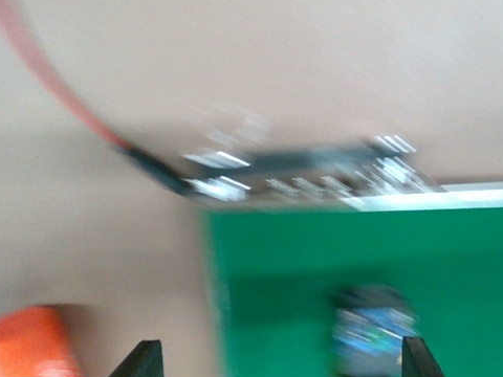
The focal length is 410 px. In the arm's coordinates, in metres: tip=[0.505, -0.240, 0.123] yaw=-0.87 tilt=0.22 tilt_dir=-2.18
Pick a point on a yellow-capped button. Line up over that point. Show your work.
Yellow-capped button: at (369, 372)
Spot straight below the gripper: (284, 272)
Offset right in the picture ~ 0.046 m
Offset up in the picture ~ -0.060 m
Picture right, in the arm's axes = (cos(yaw), sin(yaw)) = (cos(-0.87), sin(-0.87)) = (0.645, -0.764)
Picture up, in the arm's axes = (-sin(yaw), cos(yaw)) = (0.764, 0.645)
Move = offset right * picture right + offset up * picture up = 0.046 * (0.645, -0.764) + (-0.060) * (0.764, 0.645) = (-0.016, -0.074) m
New position = tip + move = (0.505, -0.240) + (-0.016, -0.074) = (0.489, -0.314) m
Distance to move = sqrt((-0.016)**2 + (-0.074)**2) = 0.076 m
Lined up to begin with (within 0.02 m)? 0.076 >= 0.02, so no
